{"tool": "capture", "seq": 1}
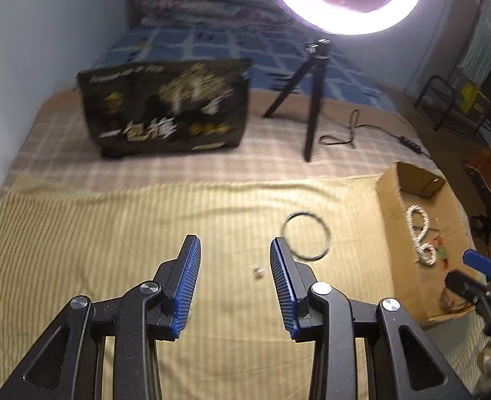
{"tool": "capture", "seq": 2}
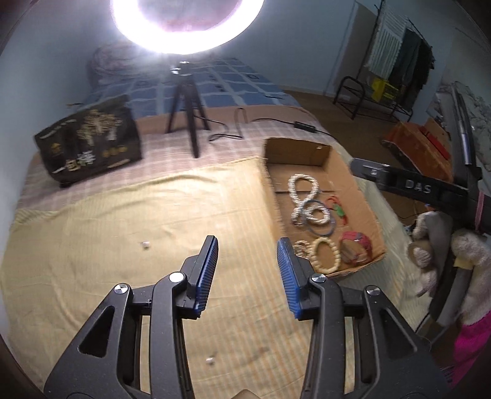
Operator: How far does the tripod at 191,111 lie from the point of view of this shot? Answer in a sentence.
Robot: The camera sees the tripod at 191,111 at a depth of 34.9 centimetres.
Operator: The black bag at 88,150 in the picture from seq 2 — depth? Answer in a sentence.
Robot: The estimated depth of the black bag at 88,150 in the picture from seq 2 from the camera is 27.5 centimetres.
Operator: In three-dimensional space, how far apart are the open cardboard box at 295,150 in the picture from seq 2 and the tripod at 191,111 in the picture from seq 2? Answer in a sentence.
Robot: Measured point to point, the open cardboard box at 295,150 in the picture from seq 2 and the tripod at 191,111 in the picture from seq 2 are 22.9 centimetres apart.
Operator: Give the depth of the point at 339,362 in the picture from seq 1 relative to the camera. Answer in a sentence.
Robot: The range from the camera to the point at 339,362 in the picture from seq 1 is 5.0 centimetres.
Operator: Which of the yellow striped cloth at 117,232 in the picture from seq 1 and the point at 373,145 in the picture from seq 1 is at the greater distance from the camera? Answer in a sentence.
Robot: Given the yellow striped cloth at 117,232 in the picture from seq 1 and the point at 373,145 in the picture from seq 1, the farther one from the lens is the point at 373,145 in the picture from seq 1.
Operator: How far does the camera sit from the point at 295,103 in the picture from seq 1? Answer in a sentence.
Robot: Relative to the camera, the point at 295,103 in the picture from seq 1 sits at a depth of 50.1 centimetres.
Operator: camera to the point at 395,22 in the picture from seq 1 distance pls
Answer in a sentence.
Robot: Measured from the camera, the point at 395,22 in the picture from seq 1 is 23.3 centimetres away.
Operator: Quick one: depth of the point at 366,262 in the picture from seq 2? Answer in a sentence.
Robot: The distance from the camera to the point at 366,262 in the picture from seq 2 is 24.7 centimetres.
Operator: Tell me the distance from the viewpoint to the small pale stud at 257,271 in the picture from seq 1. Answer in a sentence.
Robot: The camera is separated from the small pale stud at 257,271 in the picture from seq 1 by 27.3 centimetres.
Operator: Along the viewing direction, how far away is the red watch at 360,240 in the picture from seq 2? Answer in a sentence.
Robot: The depth at the red watch at 360,240 in the picture from seq 2 is 23.5 centimetres.
